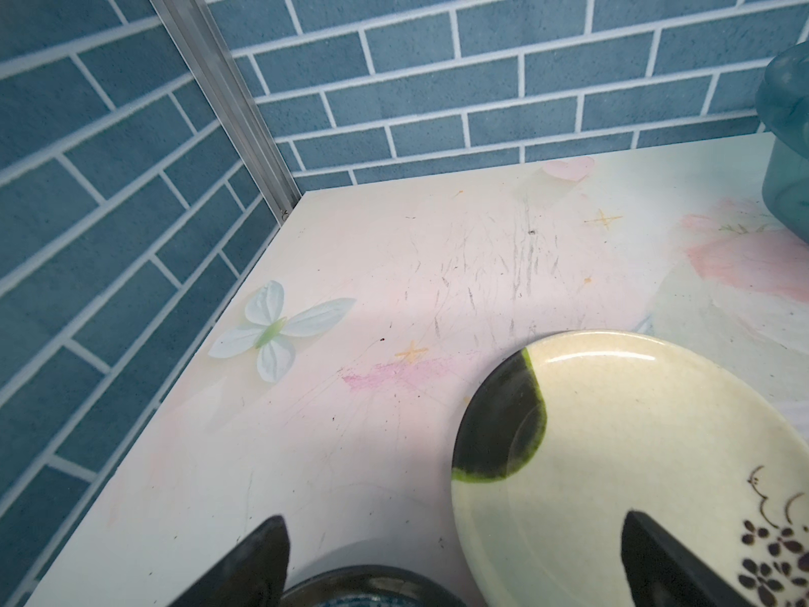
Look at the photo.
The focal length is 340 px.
* **end effector tip to the dark-rimmed plate at (369, 577) distance:** 78 millimeters
* **the pale yellow floral plate at (637, 462) distance from fingertips:** 114 millimeters
